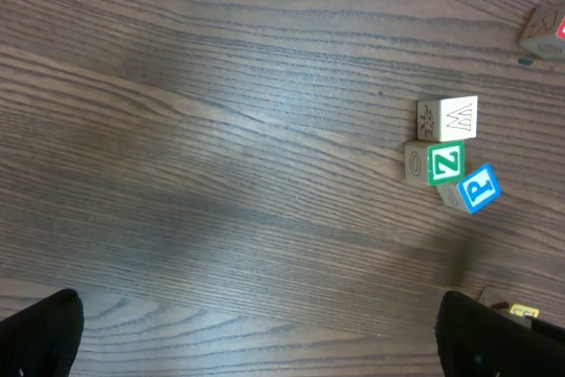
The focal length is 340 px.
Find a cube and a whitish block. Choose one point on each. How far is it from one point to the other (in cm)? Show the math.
Cube: at (447, 115), depth: about 24.3 cm
Whitish block: at (470, 194), depth: about 25.9 cm
Gap across the image: about 6.3 cm
Depth gap = 25.9 - 24.3 = 1.6 cm
Distance = sqrt(gap across the image^2 + depth gap^2) = sqrt(6.3^2 + 1.6^2) = 6.5 cm
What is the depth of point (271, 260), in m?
0.28
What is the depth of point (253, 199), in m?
0.27
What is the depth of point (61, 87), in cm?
22.7
